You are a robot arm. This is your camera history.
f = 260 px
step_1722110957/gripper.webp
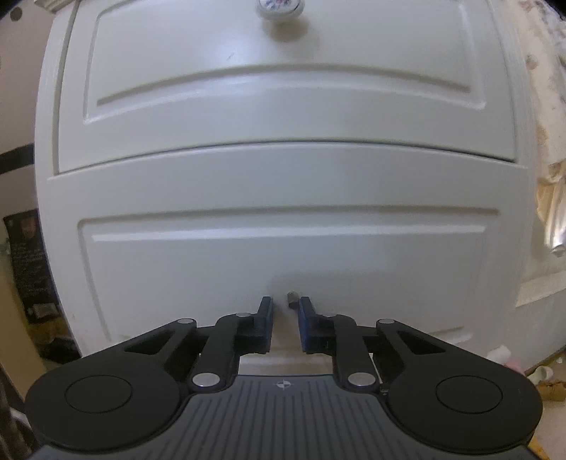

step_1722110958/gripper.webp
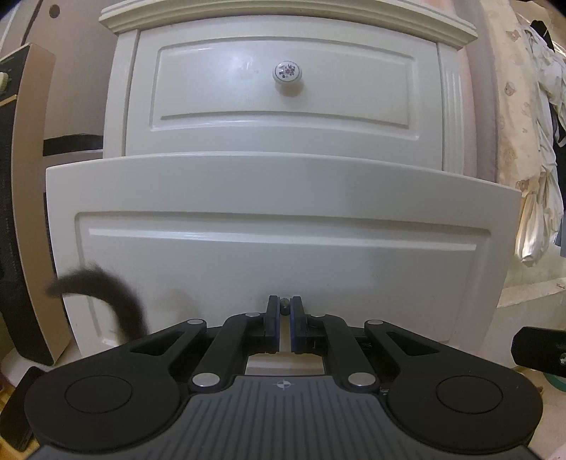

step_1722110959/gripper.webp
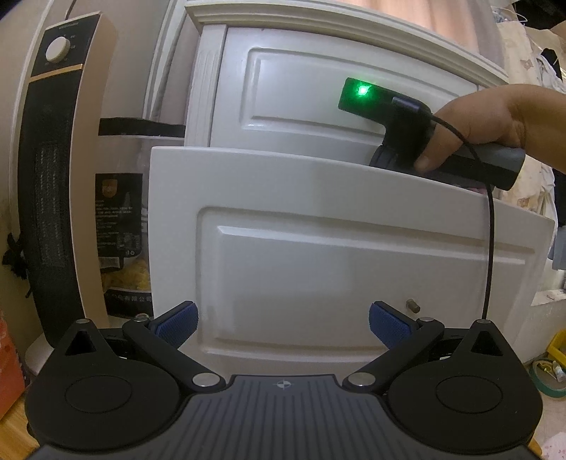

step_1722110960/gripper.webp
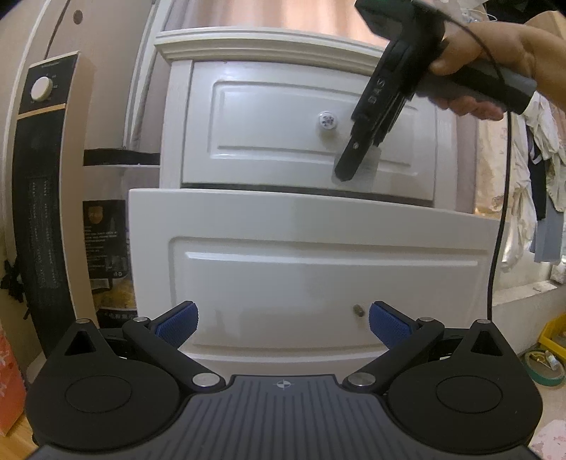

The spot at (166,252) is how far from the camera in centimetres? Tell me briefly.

Approximately 20.2 cm.

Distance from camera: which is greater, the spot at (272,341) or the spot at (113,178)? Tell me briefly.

the spot at (113,178)

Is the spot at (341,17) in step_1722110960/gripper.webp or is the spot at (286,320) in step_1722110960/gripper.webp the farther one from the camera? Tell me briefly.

The spot at (341,17) in step_1722110960/gripper.webp, by depth.

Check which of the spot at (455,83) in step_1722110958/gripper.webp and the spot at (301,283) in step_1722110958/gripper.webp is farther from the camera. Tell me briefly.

The spot at (455,83) in step_1722110958/gripper.webp, by depth.

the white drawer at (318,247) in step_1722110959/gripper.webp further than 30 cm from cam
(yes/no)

No

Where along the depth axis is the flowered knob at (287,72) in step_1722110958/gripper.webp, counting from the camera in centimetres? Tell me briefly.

It's about 23.9 cm away.

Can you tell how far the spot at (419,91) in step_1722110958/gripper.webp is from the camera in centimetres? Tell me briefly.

The depth is 26.2 cm.

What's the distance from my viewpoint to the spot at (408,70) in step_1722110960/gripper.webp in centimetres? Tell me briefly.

17.3 cm, roughly.

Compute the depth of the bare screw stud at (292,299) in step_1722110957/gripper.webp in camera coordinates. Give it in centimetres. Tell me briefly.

17.1 cm.

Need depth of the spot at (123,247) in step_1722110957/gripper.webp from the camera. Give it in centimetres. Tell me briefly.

Roughly 17.2 cm from the viewpoint.

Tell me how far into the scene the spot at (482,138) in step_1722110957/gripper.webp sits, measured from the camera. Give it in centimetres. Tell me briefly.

The depth is 15.5 cm.

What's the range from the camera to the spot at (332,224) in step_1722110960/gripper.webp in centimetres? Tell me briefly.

That's 20.9 cm.

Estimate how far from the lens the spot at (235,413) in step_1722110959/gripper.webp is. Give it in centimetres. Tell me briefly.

The camera is 4.7 cm from the spot at (235,413) in step_1722110959/gripper.webp.

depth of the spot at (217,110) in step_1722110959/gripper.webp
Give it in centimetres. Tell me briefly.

Around 30.6 cm.

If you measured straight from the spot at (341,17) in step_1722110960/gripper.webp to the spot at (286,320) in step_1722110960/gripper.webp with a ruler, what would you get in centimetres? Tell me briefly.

approx 106.1 cm

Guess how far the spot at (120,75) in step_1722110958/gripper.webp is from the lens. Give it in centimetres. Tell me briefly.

That's 24.5 cm.

